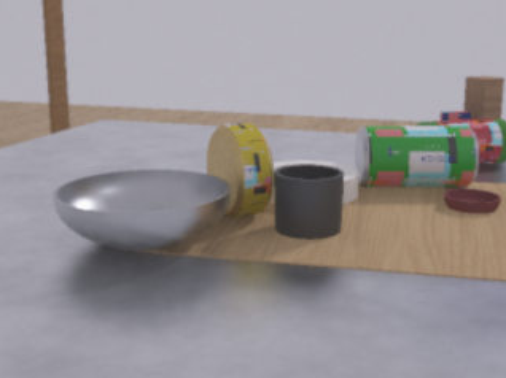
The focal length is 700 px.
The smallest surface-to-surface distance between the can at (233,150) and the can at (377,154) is 5 inches.
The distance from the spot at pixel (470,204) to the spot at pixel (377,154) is 4 inches.
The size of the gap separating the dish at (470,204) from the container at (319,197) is 5 inches.
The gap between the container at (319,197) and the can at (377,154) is 4 inches.
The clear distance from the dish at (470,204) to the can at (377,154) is 1 inch.
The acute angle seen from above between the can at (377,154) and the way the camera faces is 89°.
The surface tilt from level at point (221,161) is 90°.
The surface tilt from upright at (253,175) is 6°.
